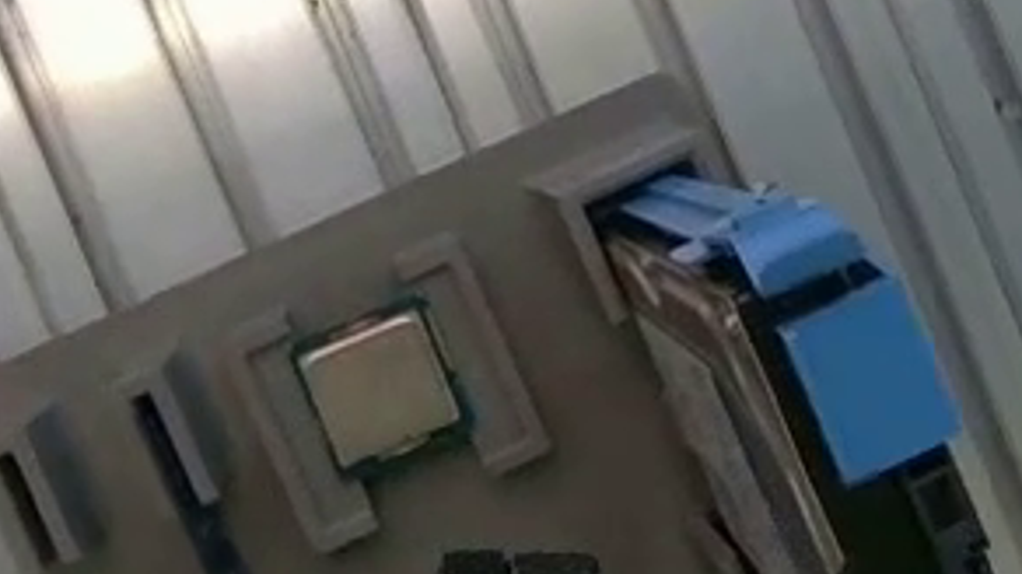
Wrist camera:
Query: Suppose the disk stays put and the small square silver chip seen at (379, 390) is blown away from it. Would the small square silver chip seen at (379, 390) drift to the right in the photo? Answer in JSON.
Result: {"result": "no"}
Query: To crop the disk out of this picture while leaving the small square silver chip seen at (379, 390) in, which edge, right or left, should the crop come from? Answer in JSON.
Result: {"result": "right"}
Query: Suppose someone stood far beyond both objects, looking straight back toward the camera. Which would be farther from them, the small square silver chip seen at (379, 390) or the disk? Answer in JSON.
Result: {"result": "the disk"}
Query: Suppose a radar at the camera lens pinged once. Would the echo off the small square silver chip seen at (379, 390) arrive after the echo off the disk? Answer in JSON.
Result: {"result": "yes"}
